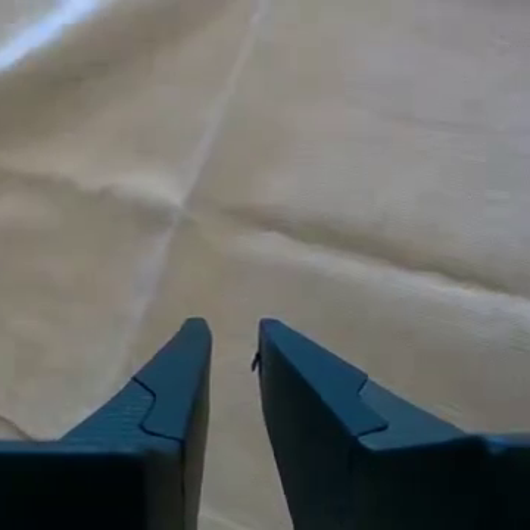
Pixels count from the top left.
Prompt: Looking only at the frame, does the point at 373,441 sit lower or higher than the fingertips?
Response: Lower.

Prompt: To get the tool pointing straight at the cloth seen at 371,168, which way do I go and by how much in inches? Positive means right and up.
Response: (2.1, 1.0)

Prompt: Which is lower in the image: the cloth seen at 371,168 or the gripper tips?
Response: The gripper tips.

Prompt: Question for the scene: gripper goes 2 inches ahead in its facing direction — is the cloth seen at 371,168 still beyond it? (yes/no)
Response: Yes.

